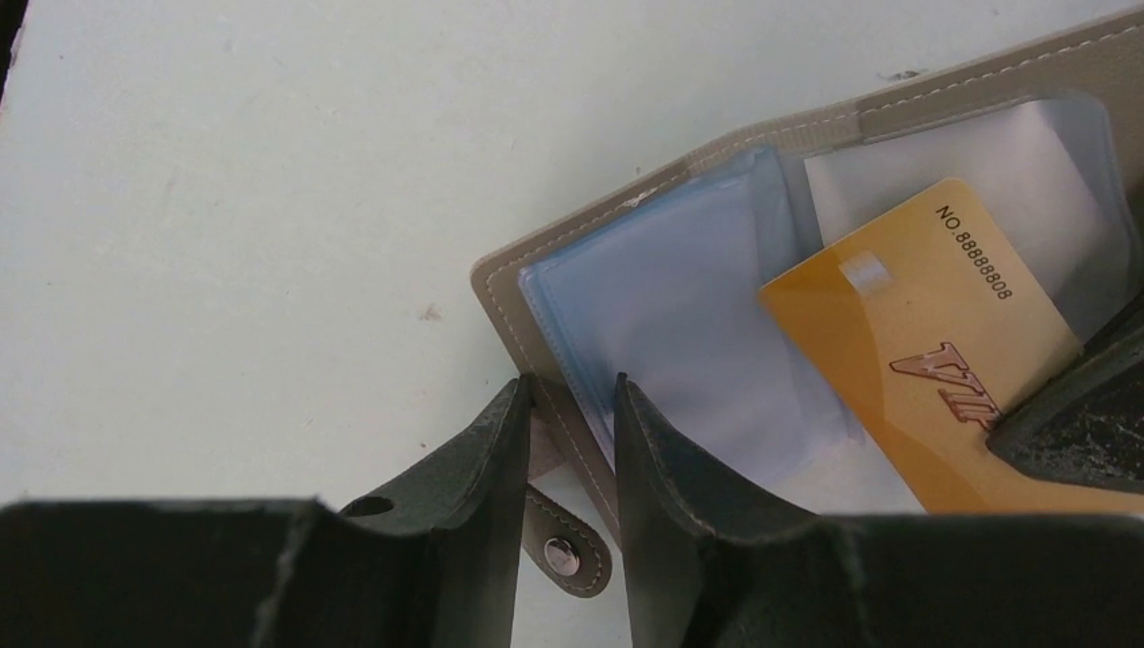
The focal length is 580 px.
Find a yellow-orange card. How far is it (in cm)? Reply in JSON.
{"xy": [915, 309], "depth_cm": 12.9}
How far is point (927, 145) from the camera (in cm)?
12.8
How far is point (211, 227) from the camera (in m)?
0.12
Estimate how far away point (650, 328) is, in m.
0.14
